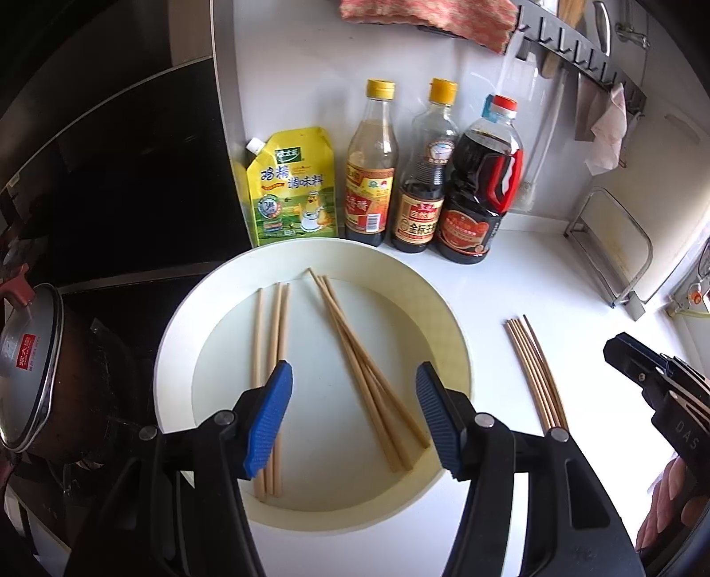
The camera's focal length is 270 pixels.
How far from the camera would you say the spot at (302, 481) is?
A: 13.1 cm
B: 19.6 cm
B

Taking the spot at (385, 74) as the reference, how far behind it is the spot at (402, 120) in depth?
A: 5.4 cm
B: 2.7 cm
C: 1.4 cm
A

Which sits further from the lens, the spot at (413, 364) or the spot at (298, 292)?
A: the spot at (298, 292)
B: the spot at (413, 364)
A

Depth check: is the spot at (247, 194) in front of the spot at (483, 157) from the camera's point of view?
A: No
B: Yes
A

